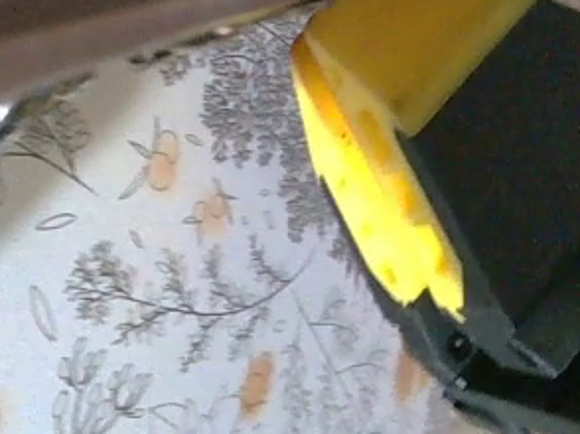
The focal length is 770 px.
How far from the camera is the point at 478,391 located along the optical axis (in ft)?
0.528

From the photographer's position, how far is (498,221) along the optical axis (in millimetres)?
125

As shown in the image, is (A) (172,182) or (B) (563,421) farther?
(A) (172,182)

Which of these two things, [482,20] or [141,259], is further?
[141,259]

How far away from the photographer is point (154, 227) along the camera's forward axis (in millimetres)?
183

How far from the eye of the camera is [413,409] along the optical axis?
16.96 inches

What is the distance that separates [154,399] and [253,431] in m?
0.063

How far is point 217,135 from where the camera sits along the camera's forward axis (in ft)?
0.673

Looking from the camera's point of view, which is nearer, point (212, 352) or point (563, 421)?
point (563, 421)

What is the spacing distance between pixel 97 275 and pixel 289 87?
0.100 meters

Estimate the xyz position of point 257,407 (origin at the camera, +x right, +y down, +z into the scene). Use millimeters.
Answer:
(-11, 60, 250)

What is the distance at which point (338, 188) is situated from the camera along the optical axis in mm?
177

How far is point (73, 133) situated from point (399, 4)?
6.9 cm

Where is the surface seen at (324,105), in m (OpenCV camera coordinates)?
(0.007, -0.024, 0.164)

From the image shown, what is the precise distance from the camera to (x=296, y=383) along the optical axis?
0.908 feet

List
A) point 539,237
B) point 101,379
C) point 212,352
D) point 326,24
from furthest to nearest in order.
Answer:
point 212,352 → point 101,379 → point 326,24 → point 539,237

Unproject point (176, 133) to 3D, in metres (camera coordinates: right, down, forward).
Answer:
(-0.028, -0.021, 0.187)

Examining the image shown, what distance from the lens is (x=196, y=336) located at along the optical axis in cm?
20.8

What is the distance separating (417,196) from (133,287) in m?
0.077

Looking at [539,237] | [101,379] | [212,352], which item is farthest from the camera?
[212,352]

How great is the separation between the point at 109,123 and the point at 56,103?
0.056 feet

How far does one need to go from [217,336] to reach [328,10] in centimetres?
10.7

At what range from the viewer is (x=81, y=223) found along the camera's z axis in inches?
6.24
